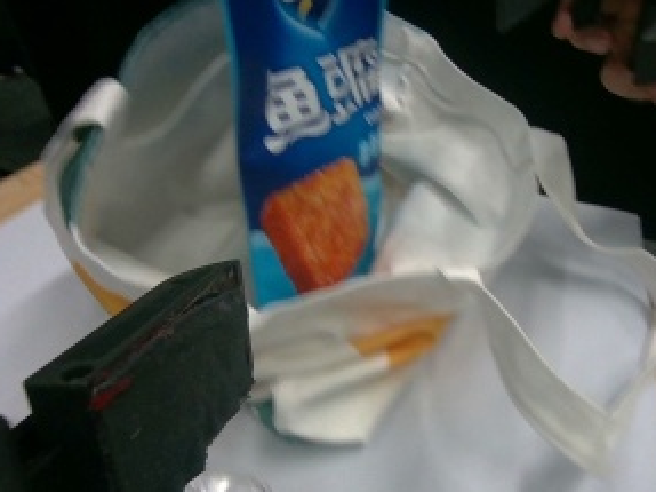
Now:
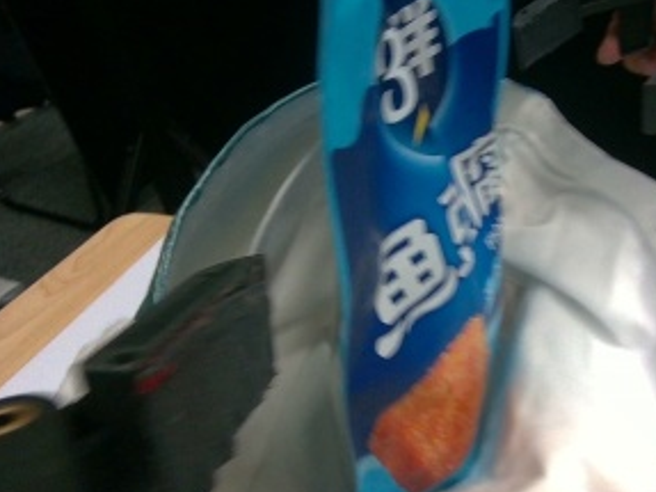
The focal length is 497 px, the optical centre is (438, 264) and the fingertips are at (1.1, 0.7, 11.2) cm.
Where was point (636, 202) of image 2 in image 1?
[497, 119]
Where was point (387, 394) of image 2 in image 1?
[272, 182]
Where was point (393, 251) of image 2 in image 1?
[281, 85]
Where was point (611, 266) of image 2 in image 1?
[475, 166]
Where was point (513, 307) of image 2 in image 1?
[402, 196]
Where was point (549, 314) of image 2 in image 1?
[426, 198]
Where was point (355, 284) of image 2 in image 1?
[243, 88]
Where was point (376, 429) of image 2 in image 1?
[264, 209]
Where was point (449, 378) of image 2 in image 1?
[324, 194]
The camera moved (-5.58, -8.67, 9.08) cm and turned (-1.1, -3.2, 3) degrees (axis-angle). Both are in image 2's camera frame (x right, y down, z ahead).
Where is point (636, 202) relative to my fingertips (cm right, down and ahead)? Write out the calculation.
Same point in image 1: (497, 119)
Lens distortion: small
With the camera's turn undone = (497, 119) rotated by (1.1, 3.2, -3) degrees = (518, 104)
Parallax in x = 518 - 636 = -118 px
Pixels from centre = 518 - 438 = 80 px
Depth = (focal length * move right - pixels from centre * move ahead) / parallax = (497 * (-5.58) - 80 * 9.08) / (-118) = (-2773.26 - 726.4) / (-118) = -3499.66 / (-118) = 29.7 cm
Right of the camera = (x - centre x) * depth / focal length = (636 - 438) * 29.7 / 497 = 11.8 cm
Down from the camera = (y - centre y) * depth / focal length = (202 - 264) * 29.7 / 497 = -3.7 cm
From the fingertips = (right, down, depth) - fingertips = (11.8, -3.7, 29.7) - (1.1, 0.7, 11.2) = (10.7, -4.4, 18.5) cm
Would closing now pinch that exact spot? no
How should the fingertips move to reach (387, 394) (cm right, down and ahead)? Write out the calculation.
Same point in image 1: (272, 182)
Lens distortion: small
With the camera's turn undone = (272, 182) rotated by (1.1, 3.2, -3) degrees = (298, 182)
Parallax in y = 182 - 394 = -212 px
Pixels from centre = 182 - 264 = -82 px
Depth = (focal length * move down - pixels from centre * move ahead) / parallax = (497 * (-8.67) - (-82) * 9.08) / (-212) = (-4308.99 - (-744.56)) / (-212) = -3564.43 / (-212) = 16.8 cm
Right of the camera = (x - centre x) * depth / focal length = (387 - 438) * 16.8 / 497 = -1.7 cm
Down from the camera = (y - centre y) * depth / focal length = (394 - 264) * 16.8 / 497 = 4.4 cm
From the fingertips = (right, down, depth) - fingertips = (-1.7, 4.4, 16.8) - (1.1, 0.7, 11.2) = (-2.8, 3.7, 5.6) cm
Would closing now pinch that exact spot? no
